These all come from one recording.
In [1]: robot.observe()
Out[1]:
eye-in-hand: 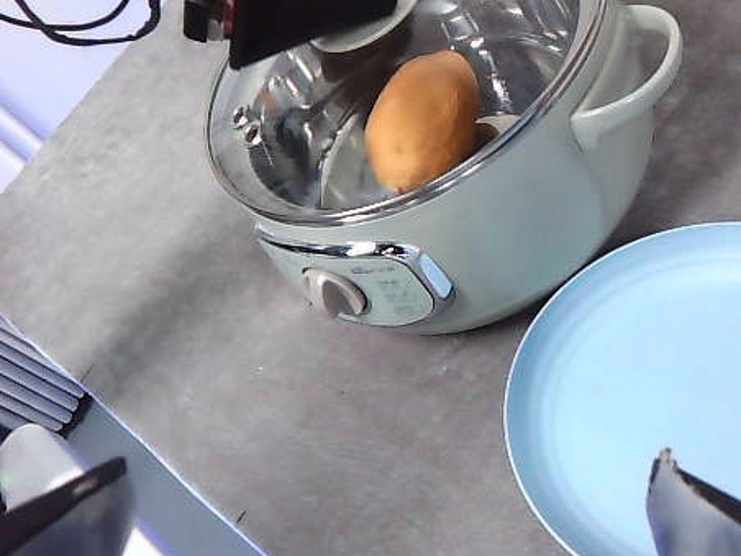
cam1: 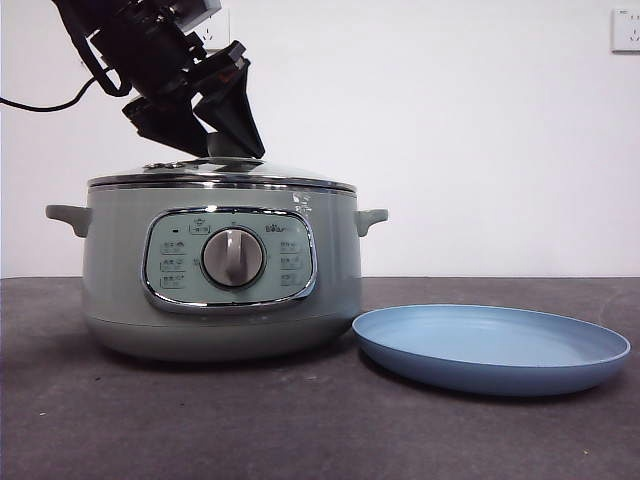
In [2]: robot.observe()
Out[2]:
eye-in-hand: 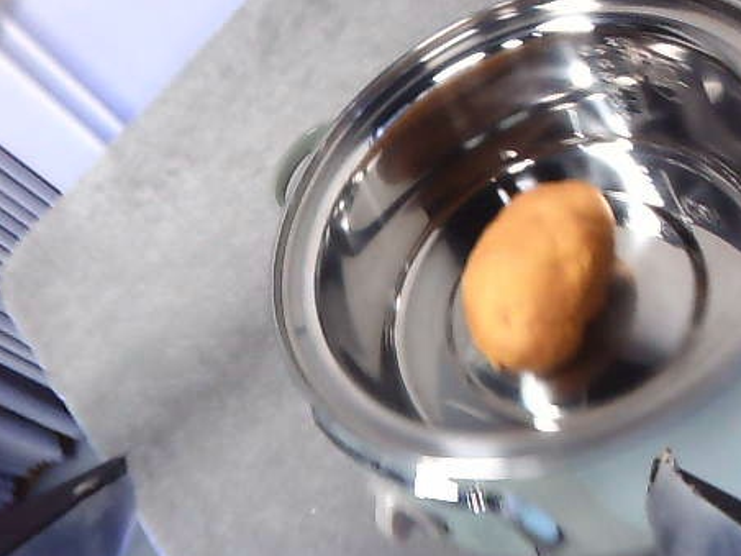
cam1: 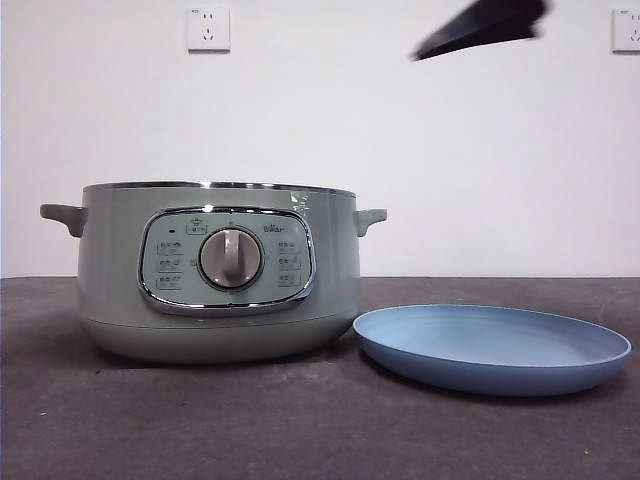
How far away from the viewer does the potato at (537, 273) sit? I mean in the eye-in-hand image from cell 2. 32.2 centimetres from the camera.
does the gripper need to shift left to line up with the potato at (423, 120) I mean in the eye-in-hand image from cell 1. No
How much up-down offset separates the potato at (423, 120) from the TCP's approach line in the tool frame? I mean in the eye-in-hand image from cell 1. 3.4 centimetres up.
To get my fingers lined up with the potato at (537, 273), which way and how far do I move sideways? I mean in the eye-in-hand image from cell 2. 6.3 centimetres right, approximately.
